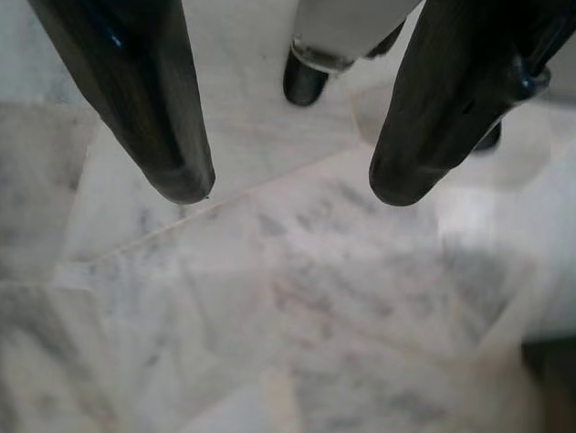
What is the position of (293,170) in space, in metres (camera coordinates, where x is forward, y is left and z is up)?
(0.619, -0.010, 0.079)

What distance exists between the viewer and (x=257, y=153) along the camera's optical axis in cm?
61.5

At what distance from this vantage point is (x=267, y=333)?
651 millimetres

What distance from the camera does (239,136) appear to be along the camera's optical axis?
24.04 inches

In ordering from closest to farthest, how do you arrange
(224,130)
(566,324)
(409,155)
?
(409,155), (224,130), (566,324)

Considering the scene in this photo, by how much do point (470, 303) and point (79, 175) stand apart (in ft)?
2.44

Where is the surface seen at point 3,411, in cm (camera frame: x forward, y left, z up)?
(75.8, 60.5, -41.4)

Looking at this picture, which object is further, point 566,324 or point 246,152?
point 566,324

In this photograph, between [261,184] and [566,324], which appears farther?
[566,324]

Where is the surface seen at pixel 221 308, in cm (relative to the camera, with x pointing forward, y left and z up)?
(64.5, 12.0, -16.6)

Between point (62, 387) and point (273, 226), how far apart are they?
0.54 metres

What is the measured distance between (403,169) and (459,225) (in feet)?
2.01

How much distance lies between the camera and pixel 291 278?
0.64 meters

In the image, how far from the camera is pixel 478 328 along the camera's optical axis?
689 millimetres

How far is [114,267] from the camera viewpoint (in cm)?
63.5

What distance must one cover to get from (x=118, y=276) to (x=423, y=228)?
1.807 feet

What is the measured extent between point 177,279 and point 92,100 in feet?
2.02

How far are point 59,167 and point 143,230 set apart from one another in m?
0.18

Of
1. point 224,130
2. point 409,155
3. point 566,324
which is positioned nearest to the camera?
point 409,155

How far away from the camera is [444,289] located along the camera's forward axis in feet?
2.13

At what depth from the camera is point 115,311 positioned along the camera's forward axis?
64.7 cm

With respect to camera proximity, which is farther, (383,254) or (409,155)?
(383,254)

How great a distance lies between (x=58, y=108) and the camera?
1.975 feet
